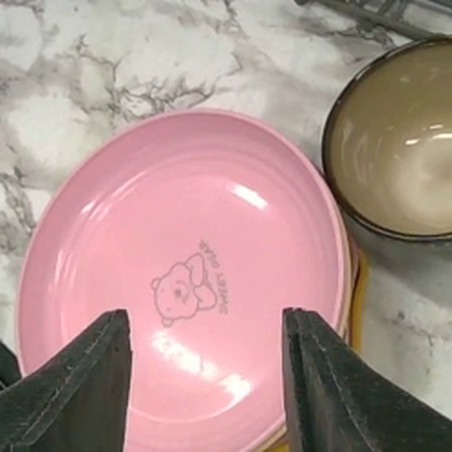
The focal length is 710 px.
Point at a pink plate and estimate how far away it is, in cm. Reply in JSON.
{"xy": [197, 226], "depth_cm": 39.9}
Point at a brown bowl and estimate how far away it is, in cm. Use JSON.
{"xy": [442, 132], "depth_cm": 39.3}
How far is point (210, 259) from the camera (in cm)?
39.0
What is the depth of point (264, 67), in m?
0.482
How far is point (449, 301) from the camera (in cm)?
37.3
